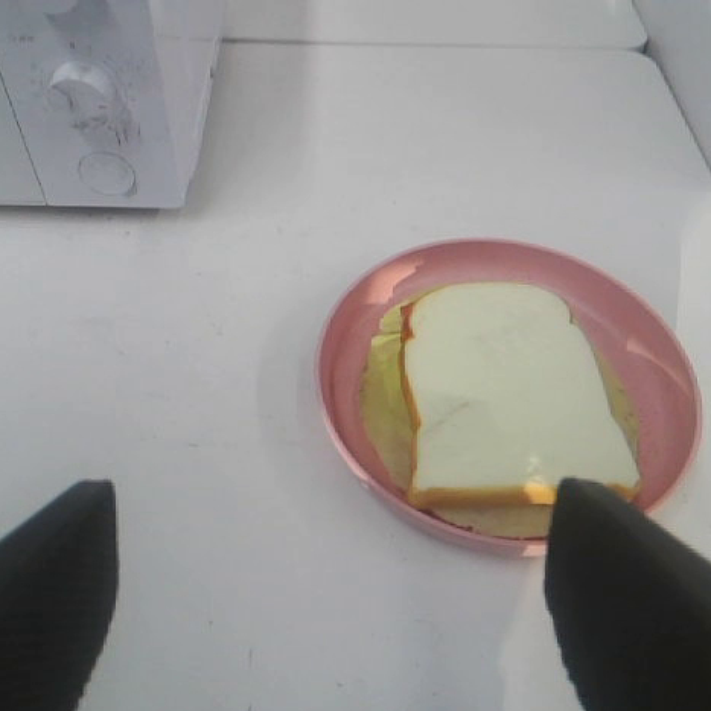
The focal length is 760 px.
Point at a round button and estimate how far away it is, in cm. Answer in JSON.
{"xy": [107, 174], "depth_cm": 49.7}
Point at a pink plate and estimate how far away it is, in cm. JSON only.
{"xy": [647, 358], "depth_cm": 44.9}
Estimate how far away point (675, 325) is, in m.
0.484
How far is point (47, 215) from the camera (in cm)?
53.9
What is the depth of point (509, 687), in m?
0.344
